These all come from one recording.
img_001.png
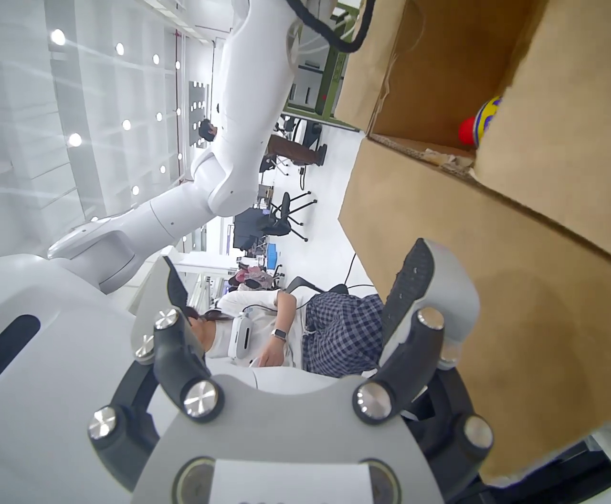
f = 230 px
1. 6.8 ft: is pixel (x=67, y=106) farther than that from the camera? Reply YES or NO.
YES
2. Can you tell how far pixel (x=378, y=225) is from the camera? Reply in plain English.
Somewhere near 0.8 ft.
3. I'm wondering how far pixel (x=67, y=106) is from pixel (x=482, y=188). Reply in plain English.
Estimated: 18.1 ft.
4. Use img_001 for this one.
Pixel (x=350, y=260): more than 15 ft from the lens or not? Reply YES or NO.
NO
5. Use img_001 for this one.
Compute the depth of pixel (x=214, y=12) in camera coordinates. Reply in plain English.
Roughly 16.0 ft from the viewpoint.
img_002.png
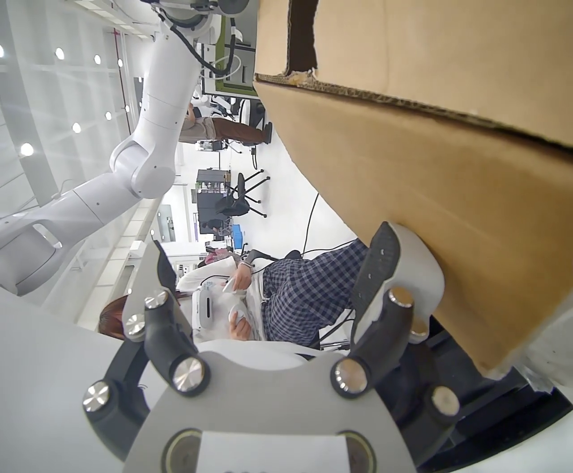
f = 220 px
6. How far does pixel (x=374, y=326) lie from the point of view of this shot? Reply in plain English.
The camera is 0.2 ft from pixel (x=374, y=326).
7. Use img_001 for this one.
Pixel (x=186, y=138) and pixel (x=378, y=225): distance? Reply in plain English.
roughly 23.4 ft
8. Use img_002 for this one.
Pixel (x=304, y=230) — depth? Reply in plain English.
6.6 ft.
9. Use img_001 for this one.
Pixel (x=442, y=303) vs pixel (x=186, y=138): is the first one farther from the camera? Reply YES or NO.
NO
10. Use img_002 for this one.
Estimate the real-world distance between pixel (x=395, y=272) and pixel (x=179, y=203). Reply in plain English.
Roughly 20.1 ft.
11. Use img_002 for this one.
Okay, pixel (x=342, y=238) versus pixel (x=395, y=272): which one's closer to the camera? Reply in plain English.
Going with pixel (x=395, y=272).
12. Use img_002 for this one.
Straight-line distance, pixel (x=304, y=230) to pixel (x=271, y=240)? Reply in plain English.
They're about 3.4 ft apart.
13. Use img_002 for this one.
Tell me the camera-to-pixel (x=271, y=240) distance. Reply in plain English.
Maybe 9.8 ft.
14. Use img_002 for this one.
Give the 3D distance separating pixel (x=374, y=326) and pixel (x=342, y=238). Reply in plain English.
I get 4.7 ft.
